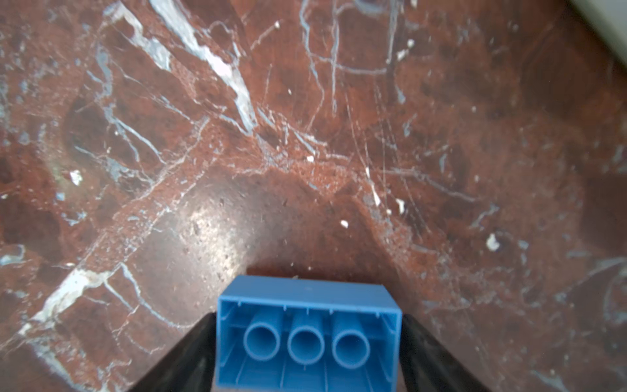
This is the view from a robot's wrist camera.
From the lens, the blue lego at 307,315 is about 0.08 m away.
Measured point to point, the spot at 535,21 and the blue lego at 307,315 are 0.14 m apart.
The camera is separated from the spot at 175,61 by 0.10 m.
